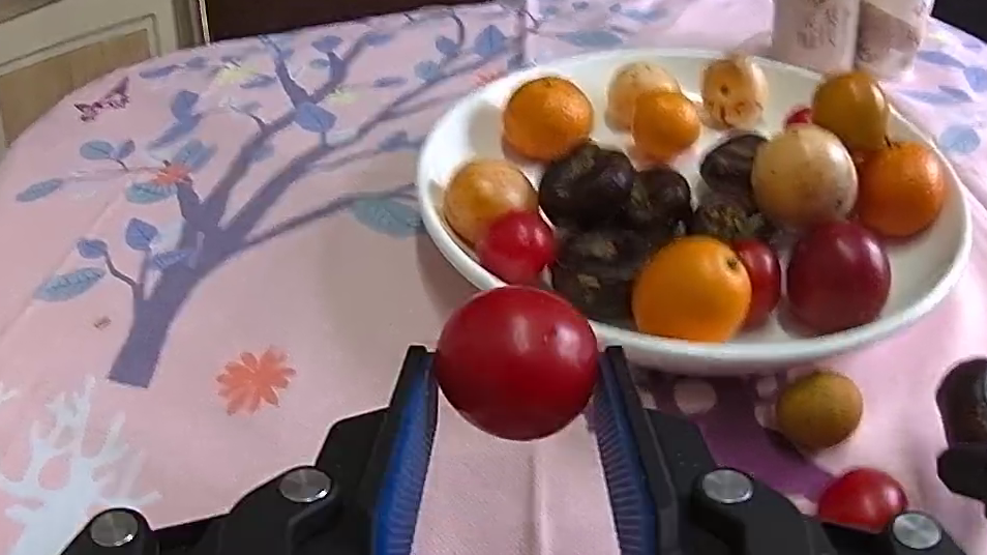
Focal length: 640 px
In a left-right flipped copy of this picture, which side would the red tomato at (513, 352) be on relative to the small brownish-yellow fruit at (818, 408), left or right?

right

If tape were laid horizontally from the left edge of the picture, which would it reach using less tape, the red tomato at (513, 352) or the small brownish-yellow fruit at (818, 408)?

the red tomato

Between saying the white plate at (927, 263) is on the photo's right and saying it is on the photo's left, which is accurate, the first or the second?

the first

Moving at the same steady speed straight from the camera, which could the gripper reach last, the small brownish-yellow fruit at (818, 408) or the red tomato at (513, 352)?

the small brownish-yellow fruit

